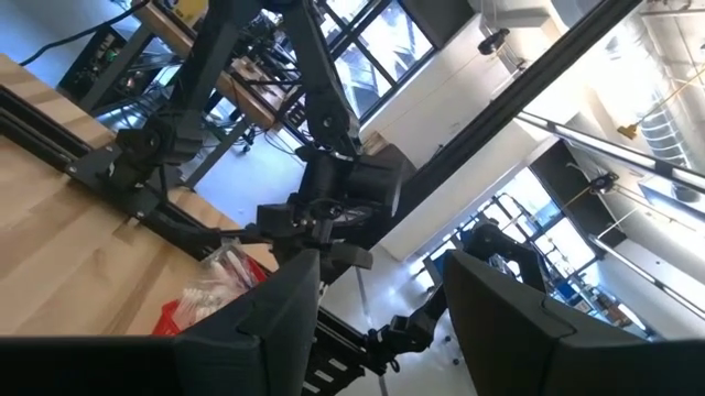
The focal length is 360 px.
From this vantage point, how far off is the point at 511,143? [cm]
Maybe 446.2 centimeters.
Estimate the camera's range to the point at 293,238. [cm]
44.8 centimeters.
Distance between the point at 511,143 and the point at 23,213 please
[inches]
Approximately 186.4 inches.
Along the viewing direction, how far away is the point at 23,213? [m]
The camera is 0.434 meters from the point at 23,213.
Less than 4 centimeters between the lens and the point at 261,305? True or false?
false
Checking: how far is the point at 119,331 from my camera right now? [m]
Approximately 0.418 meters.
